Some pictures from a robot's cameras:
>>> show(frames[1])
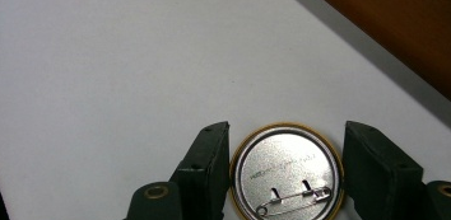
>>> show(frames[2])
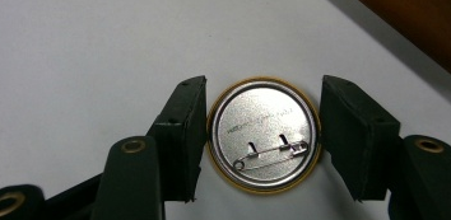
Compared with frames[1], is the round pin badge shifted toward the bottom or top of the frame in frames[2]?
Top.
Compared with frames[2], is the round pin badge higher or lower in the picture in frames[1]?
Lower.
